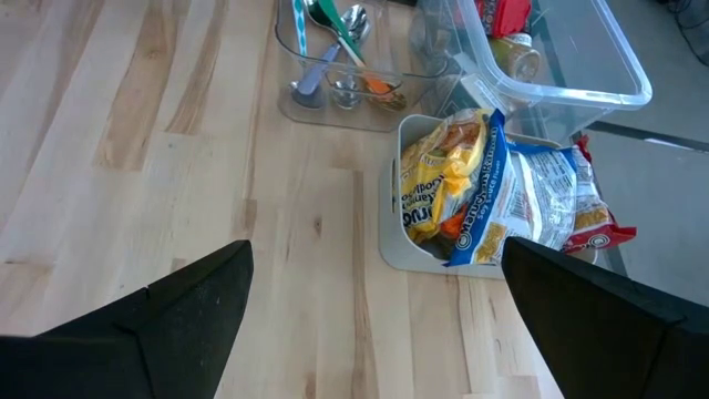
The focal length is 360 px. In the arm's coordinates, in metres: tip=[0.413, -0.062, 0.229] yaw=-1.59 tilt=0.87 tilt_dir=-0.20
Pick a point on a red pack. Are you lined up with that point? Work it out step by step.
Red pack: pixel (596, 233)
Spot straight below the gripper: (307, 343)
Offset right in the picture: about 0.240 m
Offset up in the picture: about 0.087 m
Picture right, in the arm's axes = (cos(yaw), sin(yaw)) = (cos(-1.59), sin(-1.59)) = (-0.019, -1.000)
Picture up, in the arm's axes = (-sin(yaw), cos(yaw)) = (1.000, -0.019)
Move = offset right * picture right + offset up * picture up = 0.240 * (-0.019, -1.000) + 0.087 * (1.000, -0.019) = (0.082, -0.242) m
Goal = tip + move = (0.413, -0.062) + (0.082, -0.242) = (0.495, -0.304) m
Distance to move = sqrt(0.082^2 + (-0.242)^2) = 0.256 m
Lined up (within 0.02 m)? 0.256 >= 0.02, so no
